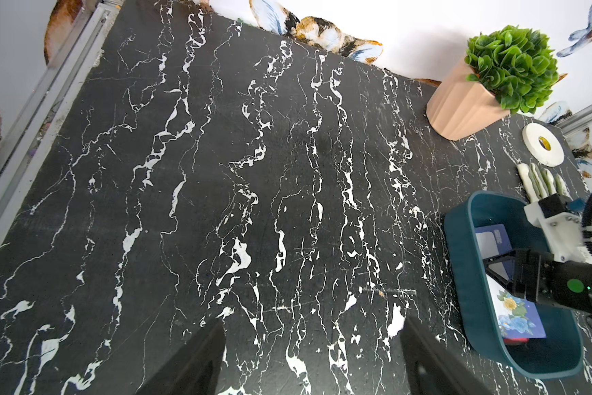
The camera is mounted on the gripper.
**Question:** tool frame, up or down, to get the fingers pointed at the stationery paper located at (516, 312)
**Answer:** down

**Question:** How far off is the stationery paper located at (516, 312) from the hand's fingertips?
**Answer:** 17.3 inches

